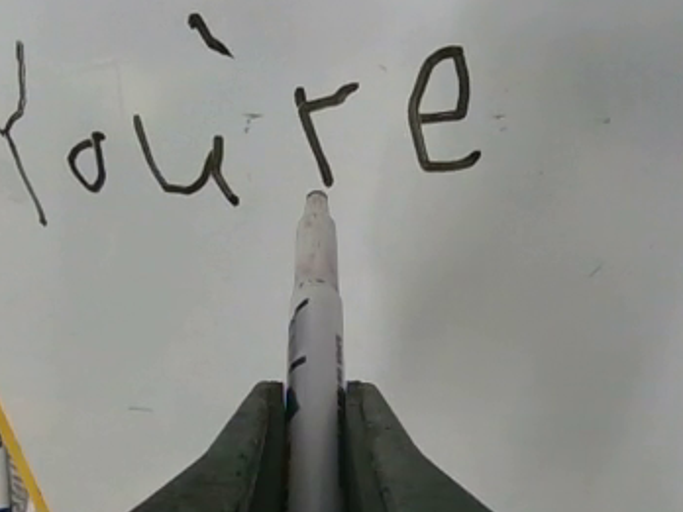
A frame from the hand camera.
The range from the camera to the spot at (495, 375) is 28 cm.
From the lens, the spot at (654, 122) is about 22 cm away.
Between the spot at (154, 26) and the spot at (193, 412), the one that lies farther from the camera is the spot at (193, 412).
